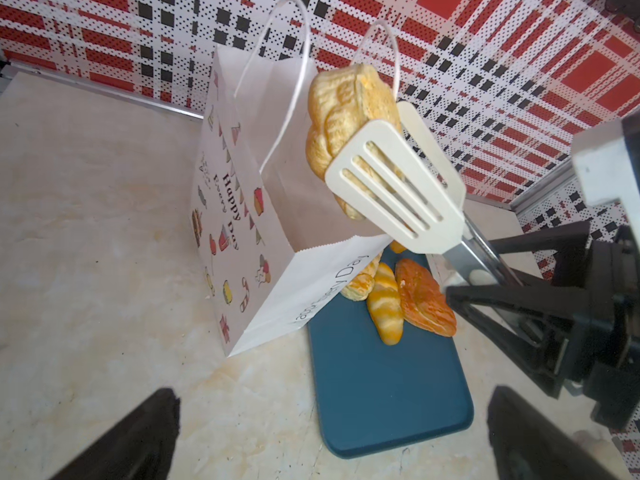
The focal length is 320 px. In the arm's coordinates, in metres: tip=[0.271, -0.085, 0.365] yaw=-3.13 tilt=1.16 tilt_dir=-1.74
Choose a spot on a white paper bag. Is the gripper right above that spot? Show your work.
White paper bag: pixel (246, 218)
Spot straight below the gripper: (206, 470)
Error right in the image: about -0.023 m (measured in the arm's xy plane; from this camera angle, the point appears right of the landing spot)
Error up in the image: about 0.160 m
Image right, in the arm's axes = (cos(yaw), sin(yaw)) = (cos(-3.13), sin(-3.13)) = (-1.000, -0.012)
Image up, in the arm's axes = (-sin(yaw), cos(yaw)) = (0.012, -1.000)
Move = error right * image right + error up * image up = -0.023 * (-1.000, -0.012) + 0.160 * (0.012, -1.000) = (0.025, -0.160) m
New position = tip + move = (0.271, -0.085) + (0.025, -0.160) = (0.296, -0.245) m
Distance to move = sqrt(0.025^2 + (-0.160)^2) = 0.162 m
Lined up (within 0.02 m)? 0.162 >= 0.02, so no
